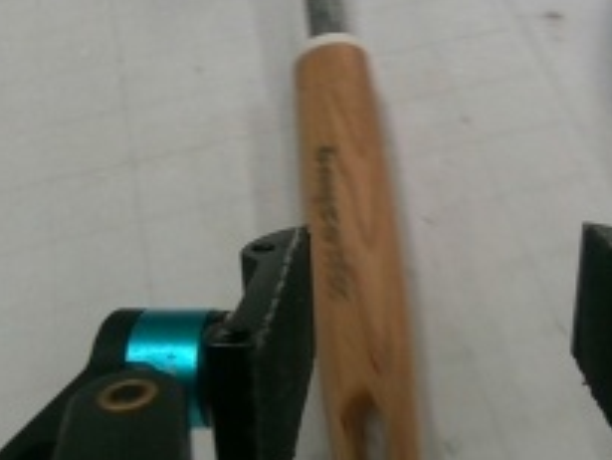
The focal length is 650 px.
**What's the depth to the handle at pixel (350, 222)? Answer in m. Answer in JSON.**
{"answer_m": 0.148}

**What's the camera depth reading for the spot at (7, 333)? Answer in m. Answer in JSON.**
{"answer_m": 0.166}

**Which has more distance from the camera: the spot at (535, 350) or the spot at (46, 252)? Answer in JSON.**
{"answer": "spot at (46, 252)"}

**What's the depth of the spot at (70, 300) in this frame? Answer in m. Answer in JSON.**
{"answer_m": 0.169}

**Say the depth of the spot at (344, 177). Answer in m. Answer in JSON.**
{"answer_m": 0.153}

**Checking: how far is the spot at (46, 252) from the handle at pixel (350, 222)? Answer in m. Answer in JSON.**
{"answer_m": 0.083}

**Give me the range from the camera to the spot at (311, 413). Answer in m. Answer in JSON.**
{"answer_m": 0.147}

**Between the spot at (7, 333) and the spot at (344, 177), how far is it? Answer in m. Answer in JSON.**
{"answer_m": 0.091}

